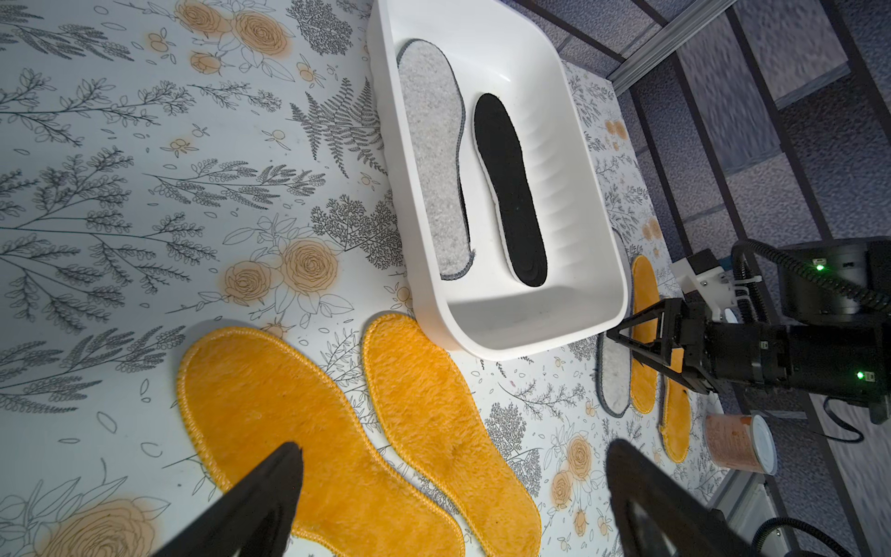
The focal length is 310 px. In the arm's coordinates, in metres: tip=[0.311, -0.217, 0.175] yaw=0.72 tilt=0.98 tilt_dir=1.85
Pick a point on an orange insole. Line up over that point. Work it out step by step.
Orange insole: at (425, 407)
Spot straight below the gripper: (331, 429)
Gap right in the image ≈ 0.071 m
Gap up in the image ≈ 0.014 m
Image right, in the arm's axes = (cos(yaw), sin(yaw)) = (cos(0.72), sin(0.72)) = (0.752, 0.659)
Image up, in the arm's axes = (-sin(yaw), cos(yaw)) = (-0.659, 0.752)
Move = gap right * image right + gap up * image up = 0.071 * (0.752, 0.659) + 0.014 * (-0.659, 0.752) = (0.044, 0.057) m
New position = tip + move = (0.311, -0.217) + (0.044, 0.057) = (0.355, -0.160) m
Distance to move = sqrt(0.044^2 + 0.057^2) = 0.072 m
Lined up already (within 0.02 m)? 0.072 >= 0.02, so no
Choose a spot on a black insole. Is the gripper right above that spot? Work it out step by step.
Black insole: at (499, 147)
Spot straight below the gripper: (331, 429)
Gap right in the image ≈ 0.151 m
Gap up in the image ≈ 0.286 m
Image right, in the arm's axes = (cos(yaw), sin(yaw)) = (cos(0.72), sin(0.72)) = (0.752, 0.659)
Image up, in the arm's axes = (-sin(yaw), cos(yaw)) = (-0.659, 0.752)
Move = gap right * image right + gap up * image up = 0.151 * (0.752, 0.659) + 0.286 * (-0.659, 0.752) = (-0.075, 0.315) m
New position = tip + move = (0.311, -0.217) + (-0.075, 0.315) = (0.236, 0.098) m
Distance to move = sqrt((-0.075)^2 + 0.315^2) = 0.324 m
Lined up (within 0.02 m)? 0.324 >= 0.02, so no
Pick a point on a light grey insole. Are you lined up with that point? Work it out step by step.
Light grey insole: at (434, 103)
Spot straight below the gripper: (331, 429)
Gap right in the image ≈ 0.058 m
Gap up in the image ≈ 0.291 m
Image right, in the arm's axes = (cos(yaw), sin(yaw)) = (cos(0.72), sin(0.72)) = (0.752, 0.659)
Image up, in the arm's axes = (-sin(yaw), cos(yaw)) = (-0.659, 0.752)
Move = gap right * image right + gap up * image up = 0.058 * (0.752, 0.659) + 0.291 * (-0.659, 0.752) = (-0.148, 0.257) m
New position = tip + move = (0.311, -0.217) + (-0.148, 0.257) = (0.163, 0.040) m
Distance to move = sqrt((-0.148)^2 + 0.257^2) = 0.297 m
Lined up (within 0.02 m)? 0.297 >= 0.02, so no
